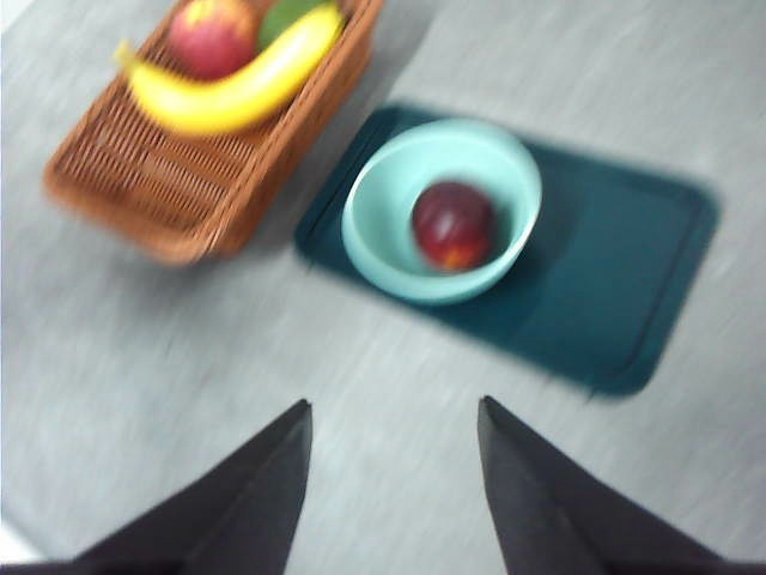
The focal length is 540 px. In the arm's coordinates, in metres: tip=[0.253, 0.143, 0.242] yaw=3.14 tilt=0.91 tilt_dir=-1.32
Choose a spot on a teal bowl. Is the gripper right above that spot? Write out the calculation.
Teal bowl: pixel (385, 213)
Spot straight below the gripper: (506, 516)
Gap right in the image ≈ -0.060 m
Gap up in the image ≈ 0.192 m
Image right, in the arm's axes = (cos(yaw), sin(yaw)) = (cos(3.14), sin(3.14)) = (-1.000, 0.002)
Image up, in the arm's axes = (-sin(yaw), cos(yaw)) = (-0.002, -1.000)
Move = gap right × image right + gap up × image up = -0.060 × (-1.000, 0.002) + 0.192 × (-0.002, -1.000) = (0.060, -0.192) m
New position = tip + move = (0.253, 0.143) + (0.060, -0.192) = (0.313, -0.049) m
Length of the move = √(0.060² + (-0.192)²) = 0.201 m
Lined up (within 0.02 m)? 0.201 ≥ 0.02, so no
